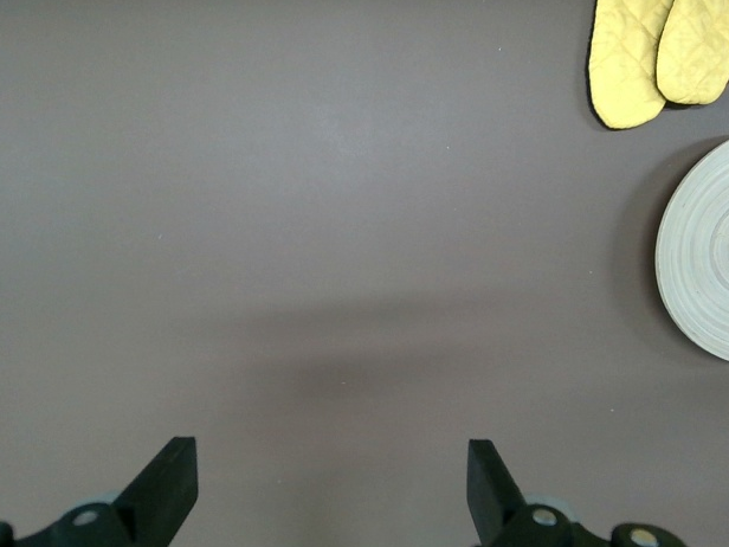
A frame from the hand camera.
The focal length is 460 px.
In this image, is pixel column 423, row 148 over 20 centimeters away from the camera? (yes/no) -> Yes
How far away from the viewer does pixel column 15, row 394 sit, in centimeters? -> 59.2 centimeters
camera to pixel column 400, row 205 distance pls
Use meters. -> 0.565 meters
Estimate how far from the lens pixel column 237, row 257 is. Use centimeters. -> 57.0 centimeters
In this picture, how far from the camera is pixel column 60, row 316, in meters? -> 0.578 meters
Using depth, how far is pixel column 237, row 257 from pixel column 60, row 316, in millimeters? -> 241 millimeters
